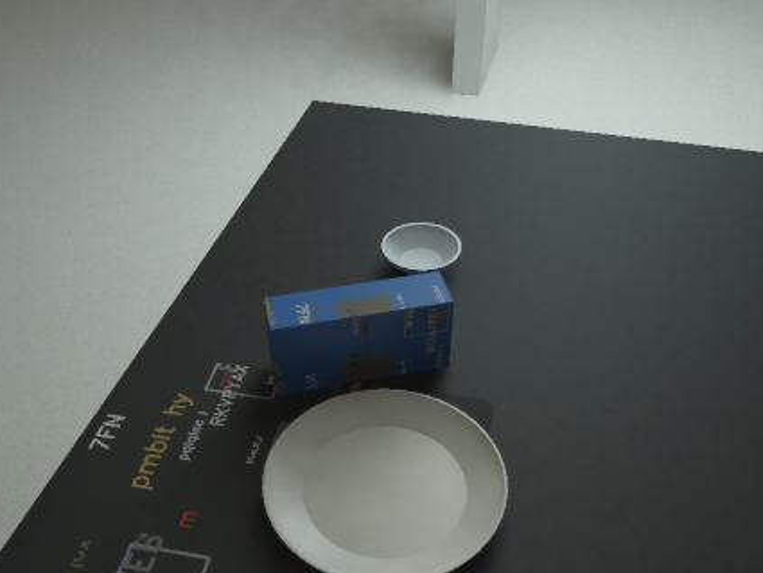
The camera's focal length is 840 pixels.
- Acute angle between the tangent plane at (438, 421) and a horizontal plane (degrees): 24 deg
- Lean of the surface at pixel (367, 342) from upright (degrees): 0 deg
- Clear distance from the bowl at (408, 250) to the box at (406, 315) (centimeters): 7.5 centimeters
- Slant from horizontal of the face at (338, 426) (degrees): 20 deg
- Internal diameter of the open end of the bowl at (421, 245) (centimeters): 8.1 centimeters
